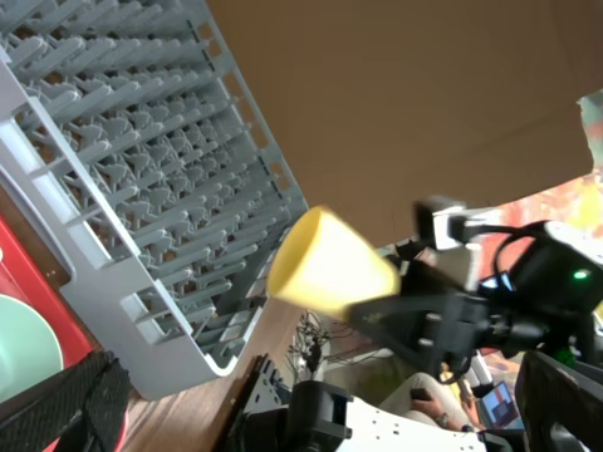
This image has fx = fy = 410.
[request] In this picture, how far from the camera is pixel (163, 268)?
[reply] Approx. 52.2 centimeters
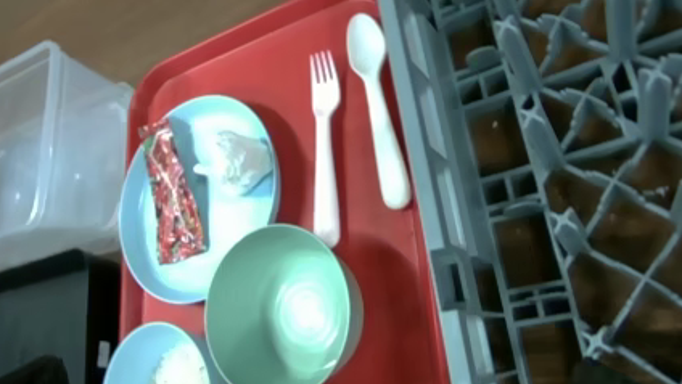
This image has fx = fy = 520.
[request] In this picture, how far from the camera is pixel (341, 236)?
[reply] Approx. 38.9 centimeters
